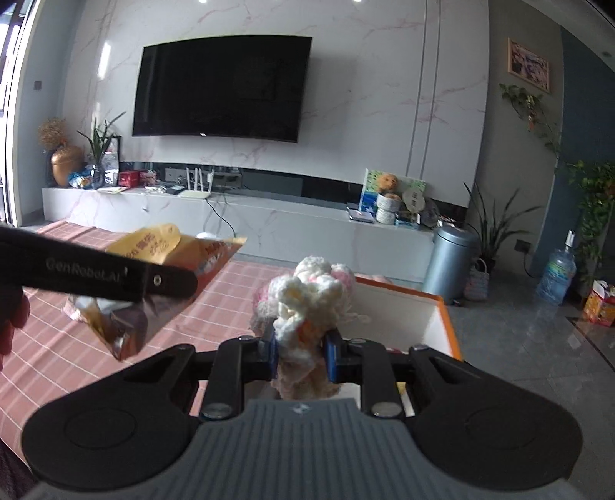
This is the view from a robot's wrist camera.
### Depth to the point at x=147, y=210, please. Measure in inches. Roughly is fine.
65

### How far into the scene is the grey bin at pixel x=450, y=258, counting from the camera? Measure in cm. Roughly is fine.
134

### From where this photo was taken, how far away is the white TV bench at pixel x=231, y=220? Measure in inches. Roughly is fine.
64

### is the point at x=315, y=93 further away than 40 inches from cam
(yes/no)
Yes.

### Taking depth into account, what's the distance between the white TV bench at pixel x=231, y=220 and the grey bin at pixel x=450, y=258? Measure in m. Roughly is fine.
1.22

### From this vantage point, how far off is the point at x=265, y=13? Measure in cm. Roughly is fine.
131

